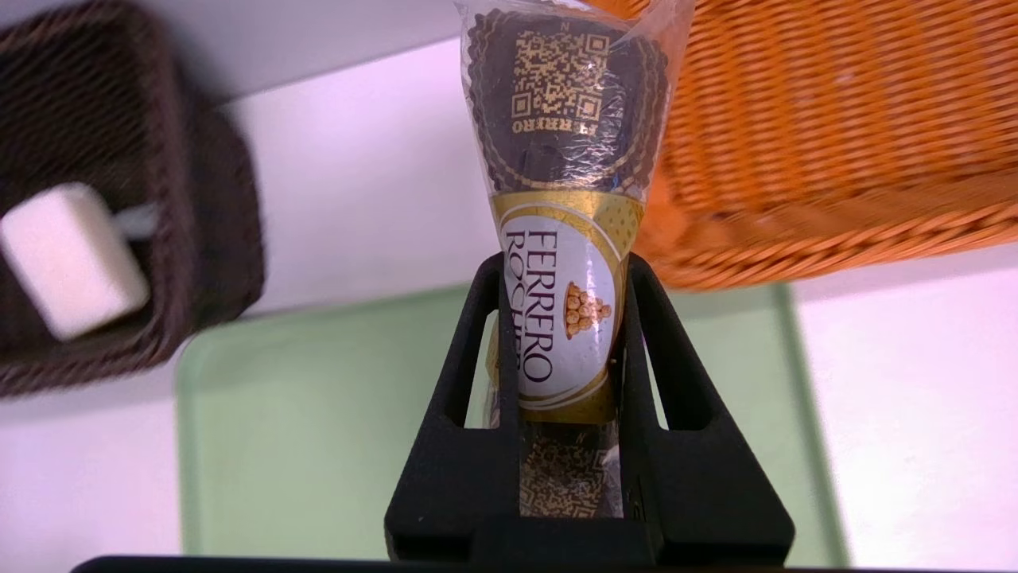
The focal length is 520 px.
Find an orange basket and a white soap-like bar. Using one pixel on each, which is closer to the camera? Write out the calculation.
Orange basket: pixel (839, 153), depth ≈ 27.4 cm
White soap-like bar: pixel (68, 257), depth ≈ 32.2 cm
Compare the depths: 27.4 < 32.2
Answer: orange basket
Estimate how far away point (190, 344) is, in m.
0.351
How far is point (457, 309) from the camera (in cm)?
31.6
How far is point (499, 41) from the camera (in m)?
0.093
